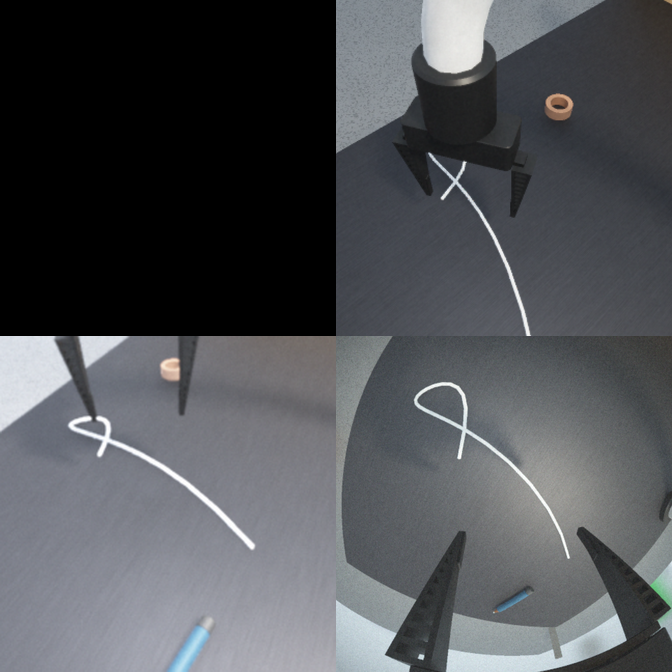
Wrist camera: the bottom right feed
(1) Now find how far the surface at (582, 491) is from the surface at (548, 401). In inches, please. No need to be exact. Return JSON.
Solution: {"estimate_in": 6}
(2) depth from camera for the marker at (515, 599)
In inches, please. No need to be exact. Return JSON.
Solution: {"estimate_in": 13}
(3) Quick check: how far is the marker at (515, 599) from the surface at (389, 427) in inches? No need to be exact. Return JSON.
Solution: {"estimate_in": 16}
(4) Distance, the surface at (367, 372) to the surface at (507, 408) in inches? No need to be exact. Return JSON.
Solution: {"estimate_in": 48}
(5) Estimate the distance from the camera to the surface at (389, 427). In inches, please. No need to be exact. Return JSON.
Solution: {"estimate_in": 6}
(6) Tell me the distance from the viewpoint to the surface at (410, 483). In inches, please. No need to be exact. Return JSON.
Solution: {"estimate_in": 8}
